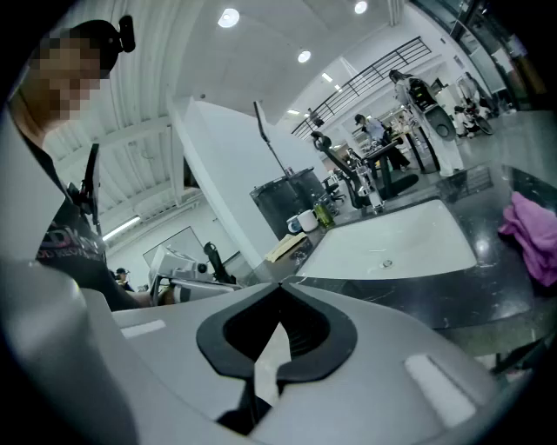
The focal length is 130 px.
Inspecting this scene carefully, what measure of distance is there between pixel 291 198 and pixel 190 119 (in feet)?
4.52

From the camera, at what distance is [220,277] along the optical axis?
1866mm

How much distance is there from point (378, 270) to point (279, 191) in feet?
4.52

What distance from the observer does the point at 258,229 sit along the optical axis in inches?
44.01

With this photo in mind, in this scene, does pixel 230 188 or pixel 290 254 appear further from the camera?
pixel 230 188

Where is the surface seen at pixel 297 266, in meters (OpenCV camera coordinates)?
(0.056, 0.156, 0.424)

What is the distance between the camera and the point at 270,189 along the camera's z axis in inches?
57.41

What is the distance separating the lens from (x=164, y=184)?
7.629ft

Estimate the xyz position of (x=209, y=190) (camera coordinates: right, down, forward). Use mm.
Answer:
(-618, -254, 1053)

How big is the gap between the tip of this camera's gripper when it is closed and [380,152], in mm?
1024

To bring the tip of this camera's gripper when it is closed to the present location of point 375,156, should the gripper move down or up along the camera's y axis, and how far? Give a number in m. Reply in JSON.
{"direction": "up", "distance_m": 0.481}

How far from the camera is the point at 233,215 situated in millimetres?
1013

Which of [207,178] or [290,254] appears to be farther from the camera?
[207,178]

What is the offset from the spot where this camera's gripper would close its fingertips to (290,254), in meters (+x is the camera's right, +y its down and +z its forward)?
(0.049, 0.095, 0.449)

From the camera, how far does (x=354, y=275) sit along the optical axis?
25.4 centimetres

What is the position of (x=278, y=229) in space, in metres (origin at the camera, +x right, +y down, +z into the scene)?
(-0.016, 0.113, 1.469)

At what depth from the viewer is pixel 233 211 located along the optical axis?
1.02 m

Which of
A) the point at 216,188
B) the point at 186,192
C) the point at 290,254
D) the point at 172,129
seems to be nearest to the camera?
the point at 290,254

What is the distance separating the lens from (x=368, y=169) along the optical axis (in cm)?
42.7

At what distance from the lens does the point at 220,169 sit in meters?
1.04

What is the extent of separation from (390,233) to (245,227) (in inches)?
37.37

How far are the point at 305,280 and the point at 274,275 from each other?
0.16m

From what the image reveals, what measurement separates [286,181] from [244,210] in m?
0.76

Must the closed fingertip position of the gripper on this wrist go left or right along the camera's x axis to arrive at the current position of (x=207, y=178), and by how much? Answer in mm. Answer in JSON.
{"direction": "left", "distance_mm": 595}

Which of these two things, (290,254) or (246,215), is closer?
(290,254)

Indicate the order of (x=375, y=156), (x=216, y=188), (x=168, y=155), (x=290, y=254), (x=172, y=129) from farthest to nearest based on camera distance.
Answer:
(x=168, y=155), (x=172, y=129), (x=216, y=188), (x=375, y=156), (x=290, y=254)

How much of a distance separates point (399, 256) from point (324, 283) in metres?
0.18
